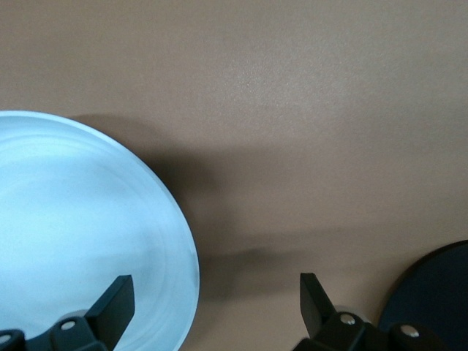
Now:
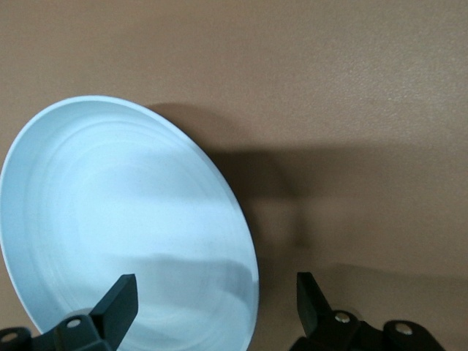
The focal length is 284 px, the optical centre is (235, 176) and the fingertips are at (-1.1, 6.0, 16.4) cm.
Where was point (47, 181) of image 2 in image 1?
out of view
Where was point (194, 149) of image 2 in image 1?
[124, 155]
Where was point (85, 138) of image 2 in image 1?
out of view
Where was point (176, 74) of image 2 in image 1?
[95, 87]
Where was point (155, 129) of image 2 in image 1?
[80, 140]
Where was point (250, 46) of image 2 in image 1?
[165, 63]
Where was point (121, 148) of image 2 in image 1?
[41, 160]
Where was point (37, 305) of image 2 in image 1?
out of view
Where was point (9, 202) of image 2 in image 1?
out of view
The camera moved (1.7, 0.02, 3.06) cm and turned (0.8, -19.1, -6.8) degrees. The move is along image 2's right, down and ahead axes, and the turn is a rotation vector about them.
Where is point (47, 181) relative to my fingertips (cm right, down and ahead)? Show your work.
In image 1: out of view, so can't triangulate
Depth ≈ 21.2 cm
Right of the camera ≈ -14.2 cm
Down from the camera ≈ 0.4 cm
From the fingertips = (right, down, depth) - fingertips = (-14.2, 0.4, 21.2) - (-1.1, 6.0, 16.4) = (-13.1, -5.6, 4.8) cm
Between the fingers? no
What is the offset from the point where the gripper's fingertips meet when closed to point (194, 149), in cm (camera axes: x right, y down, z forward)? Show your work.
In image 1: (124, 155)
Lens distortion: small
Corrected for the turn = (124, 155) rotated by (-0.8, 19.1, 6.8) degrees = (226, 154)
Disparity in x = 226 - 194 = 32 px
Pixels from centre = 226 - 235 = -9 px
Depth = (focal length * move right - pixels from centre * move ahead) / disparity = (284 * 1.7 - (-9) * 3.06) / 32 = (482.8 - (-27.54)) / 32 = 510.34 / 32 = 15.9 cm
Right of the camera = (x - centre x) * depth / focal length = (194 - 235) * 15.9 / 284 = -2.3 cm
Down from the camera = (y - centre y) * depth / focal length = (149 - 176) * 15.9 / 284 = -1.5 cm
From the fingertips = (right, down, depth) - fingertips = (-2.3, -1.5, 15.9) - (-1.1, 6.0, 16.4) = (-1.2, -7.5, -0.5) cm
Between the fingers? no
